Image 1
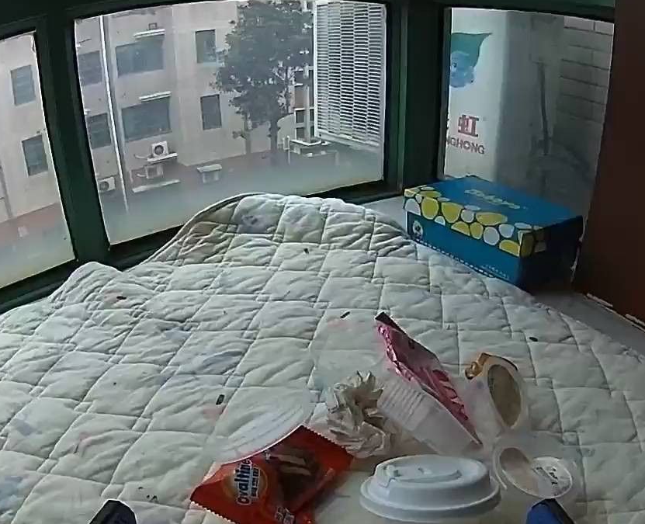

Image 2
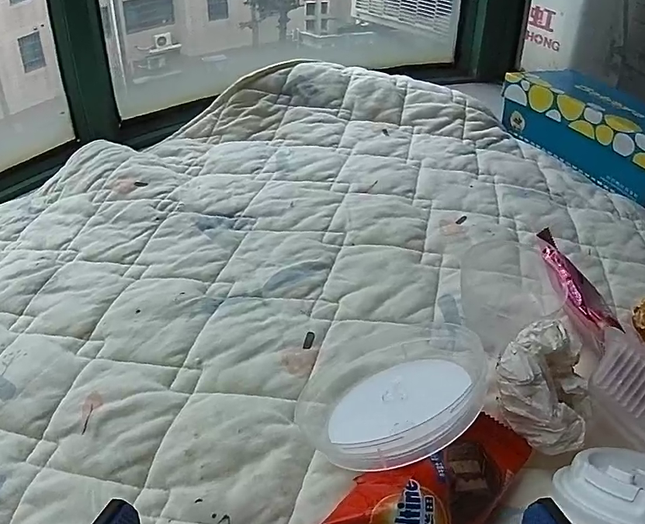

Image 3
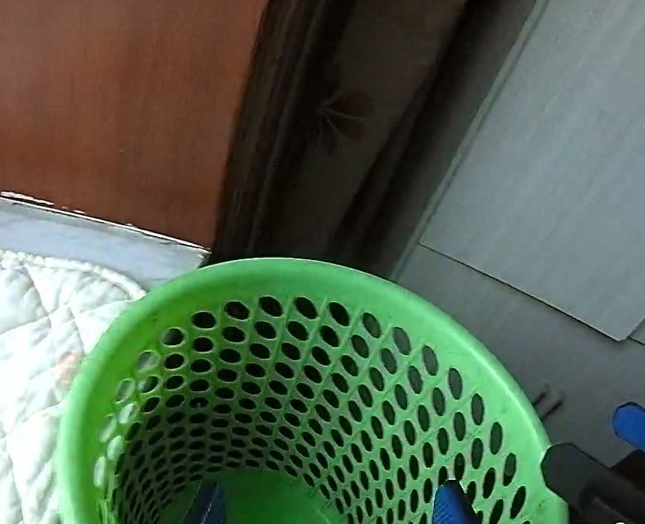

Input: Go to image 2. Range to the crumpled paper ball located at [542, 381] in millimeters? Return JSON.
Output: {"value_mm": 201}
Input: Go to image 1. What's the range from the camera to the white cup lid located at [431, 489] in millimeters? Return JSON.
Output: {"value_mm": 249}
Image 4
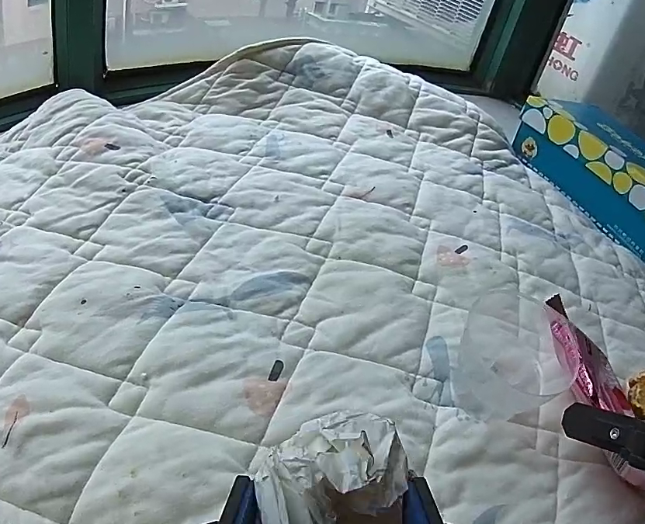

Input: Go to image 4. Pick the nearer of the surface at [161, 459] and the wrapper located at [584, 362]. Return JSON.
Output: {"value": "surface at [161, 459]"}
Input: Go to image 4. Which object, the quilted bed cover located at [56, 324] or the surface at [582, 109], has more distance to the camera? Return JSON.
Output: {"value": "surface at [582, 109]"}
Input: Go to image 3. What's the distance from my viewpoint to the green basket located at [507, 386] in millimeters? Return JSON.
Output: {"value_mm": 282}
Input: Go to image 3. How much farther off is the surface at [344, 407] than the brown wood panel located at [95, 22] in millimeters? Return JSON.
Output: {"value_mm": 92}
